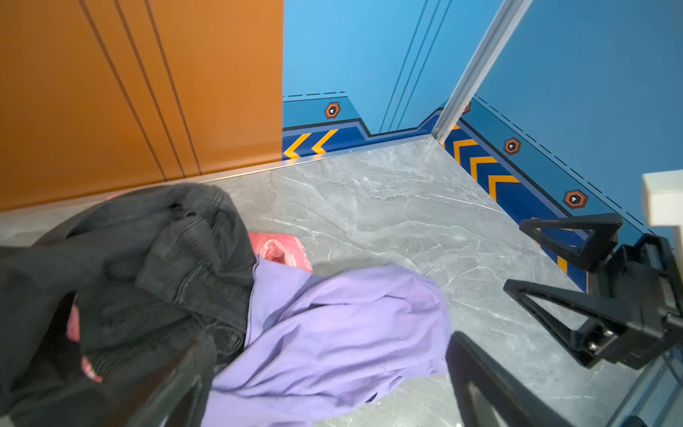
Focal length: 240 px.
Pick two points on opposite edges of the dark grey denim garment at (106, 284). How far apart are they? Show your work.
True size ≈ 17.3 cm
Endpoints: (75, 216), (147, 375)
Apparent size = √((147 - 75)² + (375 - 216)²) = 175 px
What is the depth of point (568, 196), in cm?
60.9
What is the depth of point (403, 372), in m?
0.38
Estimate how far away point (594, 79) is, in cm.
52.5
